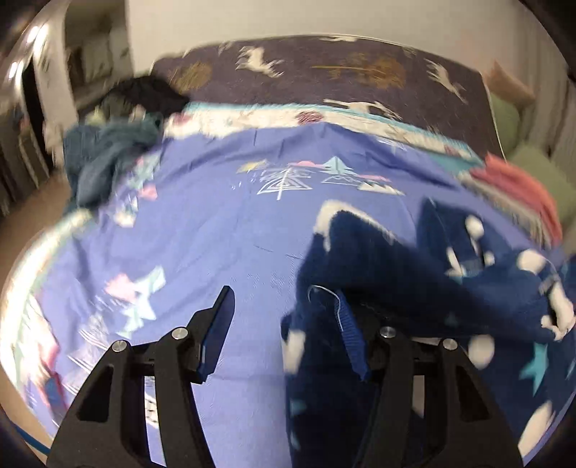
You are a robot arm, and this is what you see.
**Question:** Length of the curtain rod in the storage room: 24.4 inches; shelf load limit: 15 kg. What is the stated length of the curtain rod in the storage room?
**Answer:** 24.4 inches

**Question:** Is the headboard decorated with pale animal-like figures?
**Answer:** Yes, it is.

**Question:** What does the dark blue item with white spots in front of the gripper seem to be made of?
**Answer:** Soft fabric

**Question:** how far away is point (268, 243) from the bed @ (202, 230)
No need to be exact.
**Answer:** I get 6 inches.

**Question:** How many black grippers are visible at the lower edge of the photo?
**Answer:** There are two black grippers visible.

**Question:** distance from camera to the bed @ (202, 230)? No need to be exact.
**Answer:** Approximately 14 inches.

